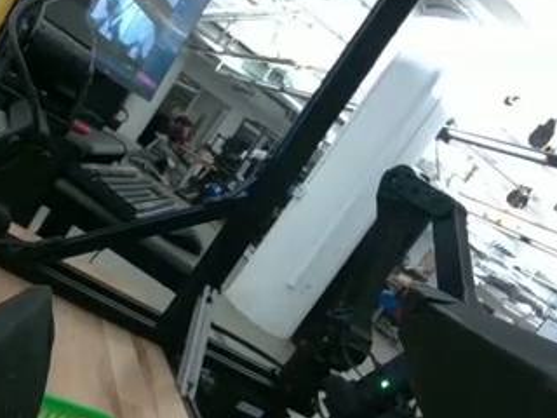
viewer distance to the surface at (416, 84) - 4.32 metres
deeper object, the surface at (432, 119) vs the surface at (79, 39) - The surface at (432, 119)
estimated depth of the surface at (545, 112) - 4.98 metres
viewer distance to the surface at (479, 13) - 4.60 metres
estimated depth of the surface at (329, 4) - 4.94 metres
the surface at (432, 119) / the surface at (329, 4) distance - 1.37 metres
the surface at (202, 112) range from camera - 4.92 metres
